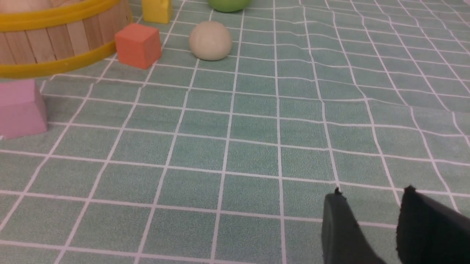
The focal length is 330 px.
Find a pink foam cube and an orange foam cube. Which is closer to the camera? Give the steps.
Pink foam cube: pixel (23, 113), depth ≈ 28.6 cm
Orange foam cube: pixel (137, 39), depth ≈ 37.7 cm
Depths: 28.6 < 37.7
Closer to the camera: pink foam cube
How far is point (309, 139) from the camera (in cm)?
31.1
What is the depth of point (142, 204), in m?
0.252
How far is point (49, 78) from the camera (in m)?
0.373
